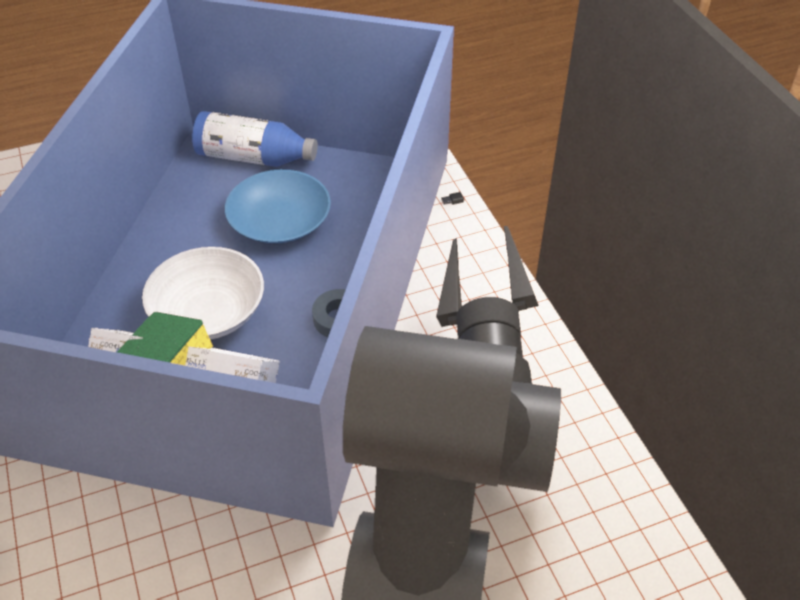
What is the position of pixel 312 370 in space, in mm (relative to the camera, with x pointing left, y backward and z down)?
(103, -1092, 83)

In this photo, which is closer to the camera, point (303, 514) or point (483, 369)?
point (483, 369)

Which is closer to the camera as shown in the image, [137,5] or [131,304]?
[131,304]

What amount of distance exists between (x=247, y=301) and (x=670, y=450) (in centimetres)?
92.9

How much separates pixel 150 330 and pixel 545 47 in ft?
6.872

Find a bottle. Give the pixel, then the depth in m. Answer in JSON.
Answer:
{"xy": [249, 140], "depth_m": 1.294}

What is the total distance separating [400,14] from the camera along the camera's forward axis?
9.625ft

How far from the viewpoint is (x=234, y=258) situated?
1167 millimetres

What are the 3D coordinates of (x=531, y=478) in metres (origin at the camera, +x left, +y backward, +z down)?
(-0.124, -0.874, 0.168)

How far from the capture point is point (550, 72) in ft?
8.941

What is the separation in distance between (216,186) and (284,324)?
0.279m

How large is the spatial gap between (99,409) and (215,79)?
0.599 meters

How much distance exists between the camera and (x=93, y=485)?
3.263ft

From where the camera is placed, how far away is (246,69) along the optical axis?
4.246 feet

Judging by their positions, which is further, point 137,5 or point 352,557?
point 137,5

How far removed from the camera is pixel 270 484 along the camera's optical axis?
0.924 metres

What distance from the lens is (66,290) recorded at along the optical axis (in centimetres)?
111.3

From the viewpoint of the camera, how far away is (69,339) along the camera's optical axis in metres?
1.124
